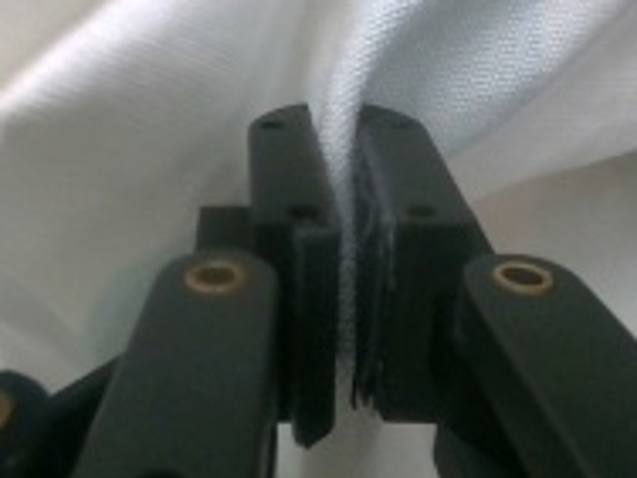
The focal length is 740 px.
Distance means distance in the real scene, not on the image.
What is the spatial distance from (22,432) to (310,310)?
38mm

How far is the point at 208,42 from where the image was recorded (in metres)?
0.11

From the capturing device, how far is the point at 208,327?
7.2 centimetres

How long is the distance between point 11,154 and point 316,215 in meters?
0.04

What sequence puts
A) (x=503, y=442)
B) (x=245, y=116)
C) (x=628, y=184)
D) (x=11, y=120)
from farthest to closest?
1. (x=628, y=184)
2. (x=245, y=116)
3. (x=11, y=120)
4. (x=503, y=442)

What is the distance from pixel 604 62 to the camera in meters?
0.13

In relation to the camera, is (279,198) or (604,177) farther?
(604,177)

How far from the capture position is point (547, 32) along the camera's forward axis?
0.12m

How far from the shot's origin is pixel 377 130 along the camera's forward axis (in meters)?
0.11

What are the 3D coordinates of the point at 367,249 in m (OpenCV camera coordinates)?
(0.006, 0.001, 0.094)

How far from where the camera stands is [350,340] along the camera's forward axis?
0.10 m

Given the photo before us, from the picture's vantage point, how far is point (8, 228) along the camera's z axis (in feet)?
0.35

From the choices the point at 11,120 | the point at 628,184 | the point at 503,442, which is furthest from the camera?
the point at 628,184

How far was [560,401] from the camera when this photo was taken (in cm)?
6.4

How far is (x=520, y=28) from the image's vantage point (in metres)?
0.12

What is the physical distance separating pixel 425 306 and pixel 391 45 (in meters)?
0.04

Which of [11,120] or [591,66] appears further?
[591,66]

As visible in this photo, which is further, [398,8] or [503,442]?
[398,8]

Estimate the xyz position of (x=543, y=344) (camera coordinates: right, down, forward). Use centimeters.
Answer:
(2.1, 1.0, 7.1)

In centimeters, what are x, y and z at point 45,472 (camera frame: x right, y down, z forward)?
(-2.4, 2.0, 6.2)

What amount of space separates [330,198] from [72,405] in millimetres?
41

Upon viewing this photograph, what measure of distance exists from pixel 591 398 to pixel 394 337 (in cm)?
2.9
